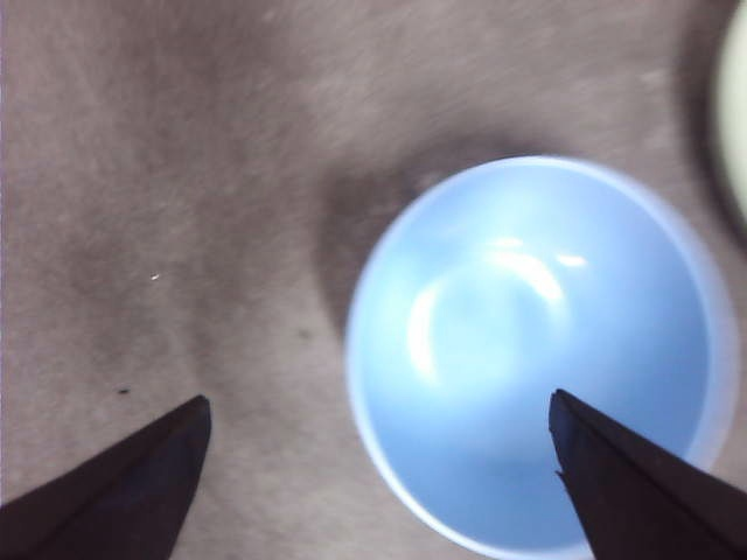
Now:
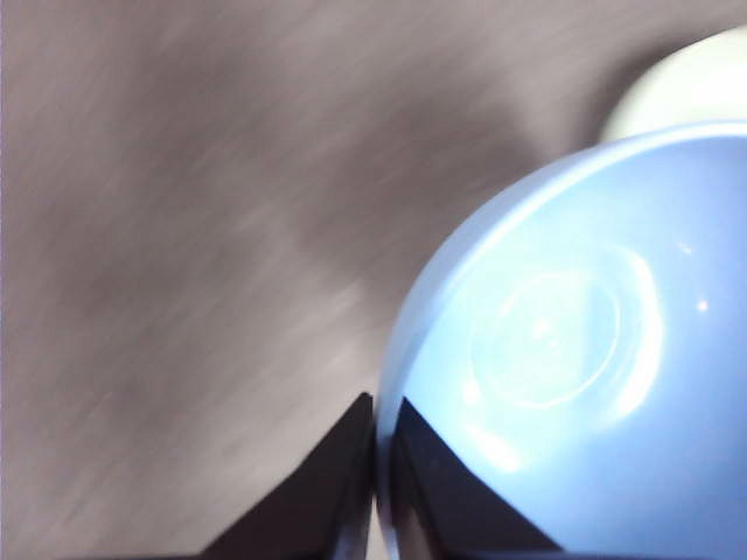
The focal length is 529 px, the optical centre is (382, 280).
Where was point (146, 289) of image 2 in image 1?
[220, 148]
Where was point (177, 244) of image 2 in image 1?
[258, 99]
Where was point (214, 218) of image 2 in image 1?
[300, 72]
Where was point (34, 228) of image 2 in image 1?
[96, 64]
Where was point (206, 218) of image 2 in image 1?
[290, 71]
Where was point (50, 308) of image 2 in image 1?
[112, 159]
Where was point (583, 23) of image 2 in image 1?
out of view
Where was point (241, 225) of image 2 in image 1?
[330, 84]
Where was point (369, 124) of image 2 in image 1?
out of view
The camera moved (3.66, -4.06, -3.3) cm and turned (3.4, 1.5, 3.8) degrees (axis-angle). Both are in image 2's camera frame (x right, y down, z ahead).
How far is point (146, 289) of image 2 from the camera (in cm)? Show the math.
In image 1: (220, 148)
Lens distortion: small
Without the rotation = (220, 148) rotated by (-3.4, -1.5, -3.8) degrees = (199, 191)
Parallax in y = 191 − 289 = -98 px
Pixels from centre = 191 − 280 = -89 px
Depth = (focal length × move down − pixels from centre × move ahead) / parallax = (529 × (-4.06) − (-89) × (-3.3)) / (-98) = (-2147.74 − 293.7) / (-98) = -2441.44 / (-98) = 24.9 cm
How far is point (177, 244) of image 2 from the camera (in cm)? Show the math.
In image 1: (258, 99)
Lens distortion: small
Without the rotation = (258, 99) rotated by (-3.4, -1.5, -3.8) degrees = (235, 141)
Parallax in y = 141 − 244 = -103 px
Pixels from centre = 141 − 280 = -139 px
Depth = (focal length × move down − pixels from centre × move ahead) / parallax = (529 × (-4.06) − (-139) × (-3.3)) / (-103) = (-2147.74 − 458.7) / (-103) = -2606.44 / (-103) = 25.3 cm
